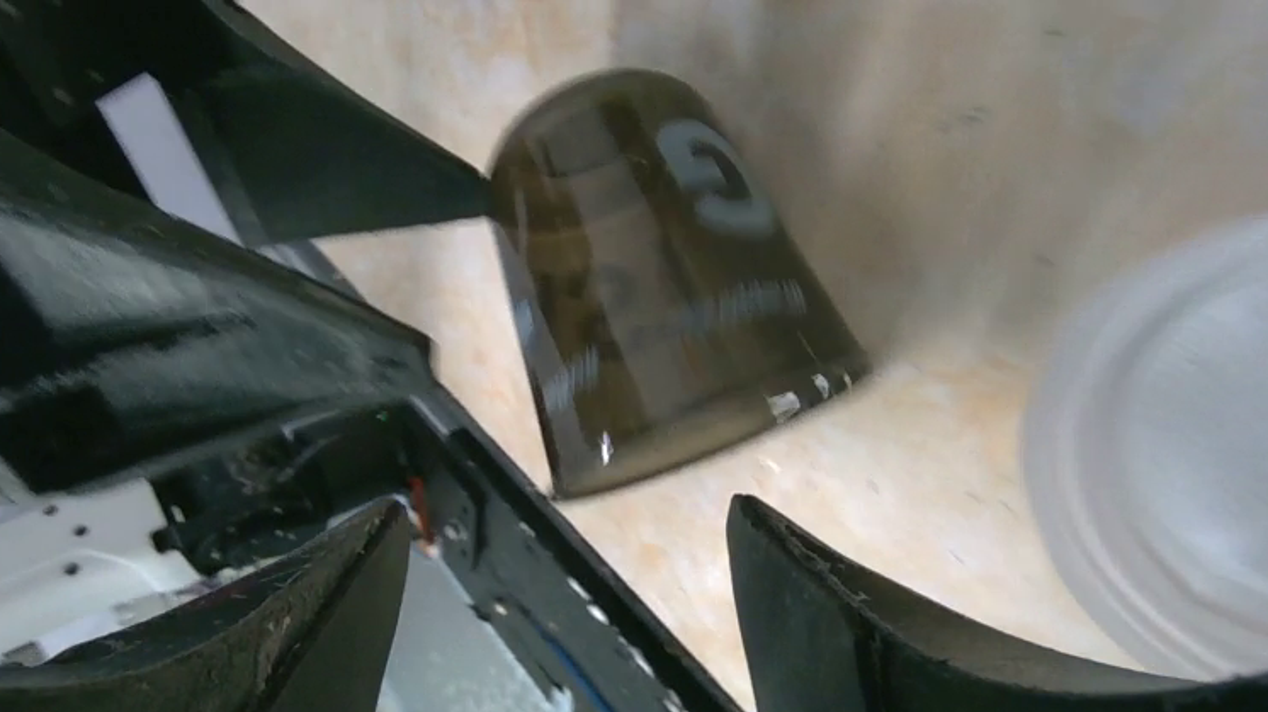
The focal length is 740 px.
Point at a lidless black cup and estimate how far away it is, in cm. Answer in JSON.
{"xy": [689, 344], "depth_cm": 15.1}
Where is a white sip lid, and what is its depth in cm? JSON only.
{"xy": [1165, 425], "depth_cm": 14.4}
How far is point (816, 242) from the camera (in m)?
0.19
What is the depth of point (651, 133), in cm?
16.8
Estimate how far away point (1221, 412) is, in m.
0.14
